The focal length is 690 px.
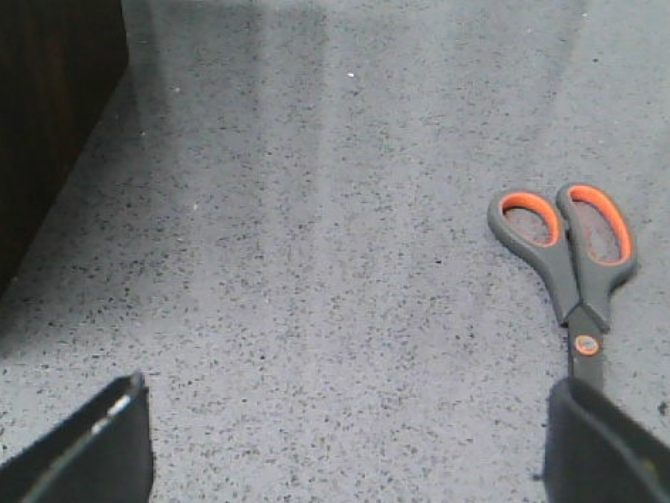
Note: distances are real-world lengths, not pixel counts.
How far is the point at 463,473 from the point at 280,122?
249mm

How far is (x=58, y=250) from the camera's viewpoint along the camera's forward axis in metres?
0.355

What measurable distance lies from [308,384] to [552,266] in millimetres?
142

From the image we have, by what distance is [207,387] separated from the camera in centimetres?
30.8

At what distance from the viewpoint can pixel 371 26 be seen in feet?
1.755

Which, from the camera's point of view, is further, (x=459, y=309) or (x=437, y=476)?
(x=459, y=309)

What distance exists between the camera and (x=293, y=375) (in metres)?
0.314

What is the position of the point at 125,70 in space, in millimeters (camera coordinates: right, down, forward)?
(-139, -121, 468)

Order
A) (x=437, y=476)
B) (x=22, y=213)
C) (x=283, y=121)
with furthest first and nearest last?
(x=283, y=121) → (x=22, y=213) → (x=437, y=476)

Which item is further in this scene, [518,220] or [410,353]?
[518,220]

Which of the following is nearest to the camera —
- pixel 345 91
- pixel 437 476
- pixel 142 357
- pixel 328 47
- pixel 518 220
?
pixel 437 476

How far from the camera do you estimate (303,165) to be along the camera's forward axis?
415mm

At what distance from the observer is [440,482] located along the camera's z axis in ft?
0.932

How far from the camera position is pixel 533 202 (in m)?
0.394

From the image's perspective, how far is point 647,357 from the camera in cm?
33.3

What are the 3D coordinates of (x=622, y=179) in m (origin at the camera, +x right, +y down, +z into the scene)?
(0.178, -0.044, 0.425)

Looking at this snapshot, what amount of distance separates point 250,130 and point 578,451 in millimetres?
361

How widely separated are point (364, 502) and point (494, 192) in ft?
0.678

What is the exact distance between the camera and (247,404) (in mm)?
304

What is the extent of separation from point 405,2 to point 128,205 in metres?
0.309

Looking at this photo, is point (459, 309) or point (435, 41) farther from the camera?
point (435, 41)

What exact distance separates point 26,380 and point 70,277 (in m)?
0.057

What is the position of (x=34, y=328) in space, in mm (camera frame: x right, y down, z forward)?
(-135, 35, 322)
